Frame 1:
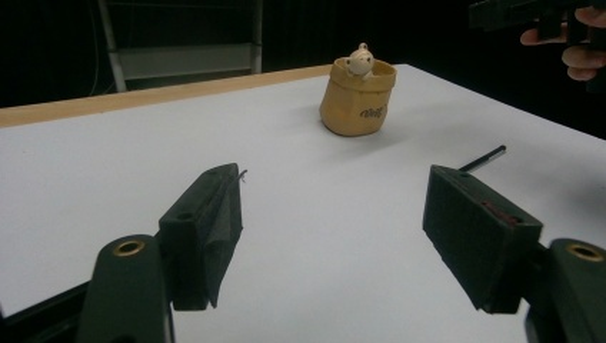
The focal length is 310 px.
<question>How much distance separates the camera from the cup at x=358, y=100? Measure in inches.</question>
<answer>The cup at x=358, y=100 sits about 14.0 inches away.</answer>
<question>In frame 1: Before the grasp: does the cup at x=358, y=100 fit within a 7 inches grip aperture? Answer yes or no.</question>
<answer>Yes.</answer>
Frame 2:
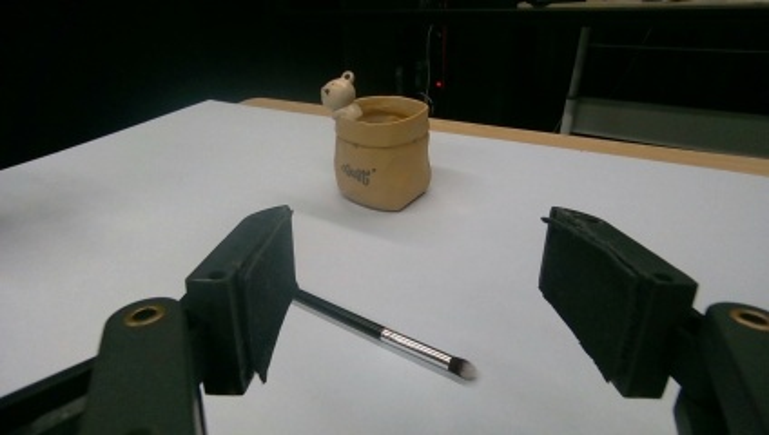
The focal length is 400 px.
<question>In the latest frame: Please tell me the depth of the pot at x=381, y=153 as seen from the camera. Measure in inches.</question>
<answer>Somewhere near 11.9 inches.</answer>
